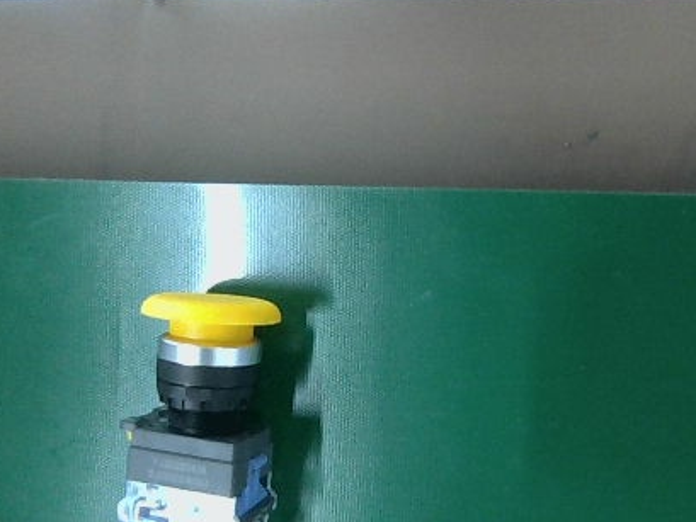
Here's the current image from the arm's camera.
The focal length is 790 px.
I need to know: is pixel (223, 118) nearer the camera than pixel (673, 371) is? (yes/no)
No.
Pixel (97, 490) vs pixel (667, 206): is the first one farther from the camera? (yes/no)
Yes.
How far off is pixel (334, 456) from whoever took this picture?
24.0 cm.
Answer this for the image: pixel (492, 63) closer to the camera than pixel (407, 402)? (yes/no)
No.
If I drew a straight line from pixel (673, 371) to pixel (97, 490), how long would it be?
18.3 cm.
